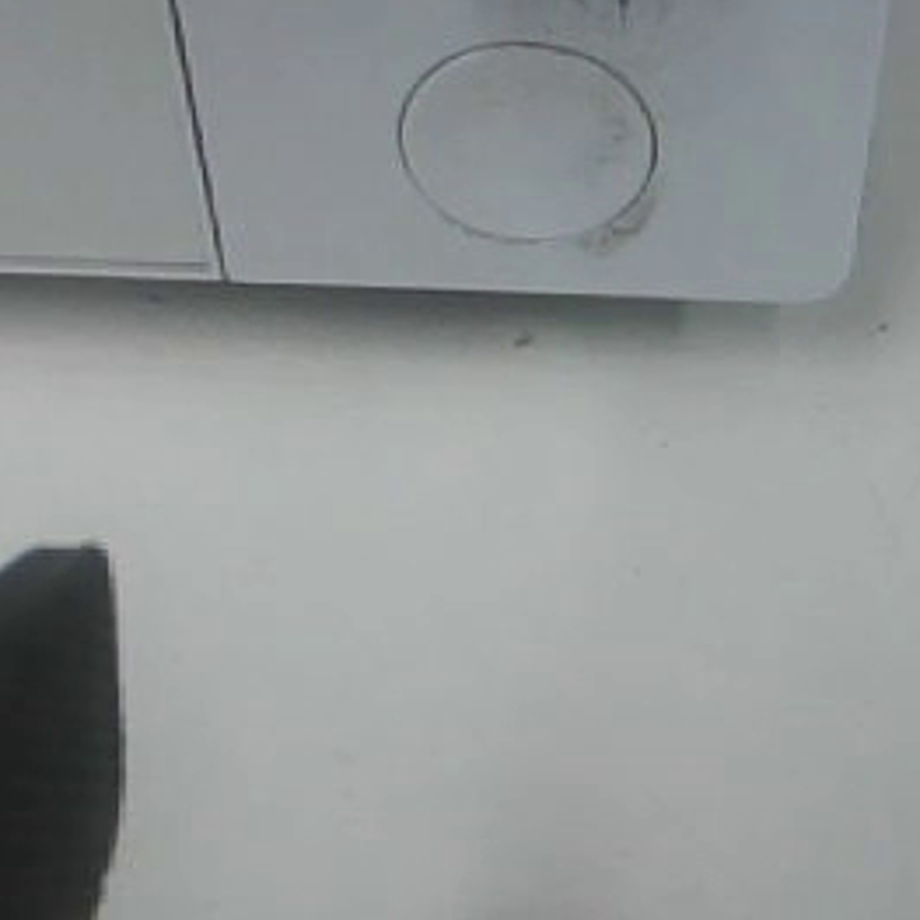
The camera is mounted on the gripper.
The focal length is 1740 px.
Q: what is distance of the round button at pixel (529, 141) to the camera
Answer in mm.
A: about 242 mm
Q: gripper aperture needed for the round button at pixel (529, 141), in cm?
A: about 3.6 cm
